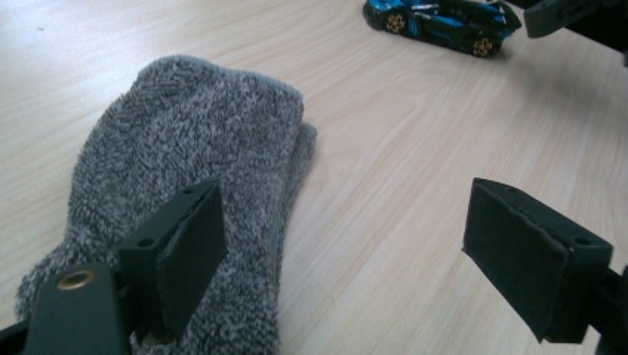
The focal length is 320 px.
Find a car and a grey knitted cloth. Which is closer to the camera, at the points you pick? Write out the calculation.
Car: pixel (467, 25), depth ≈ 30.3 cm
Grey knitted cloth: pixel (202, 124), depth ≈ 14.5 cm
Comparison: 14.5 < 30.3
Closer to the camera: grey knitted cloth
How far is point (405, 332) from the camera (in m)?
0.148
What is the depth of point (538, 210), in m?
0.075
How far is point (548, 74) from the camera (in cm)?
33.0
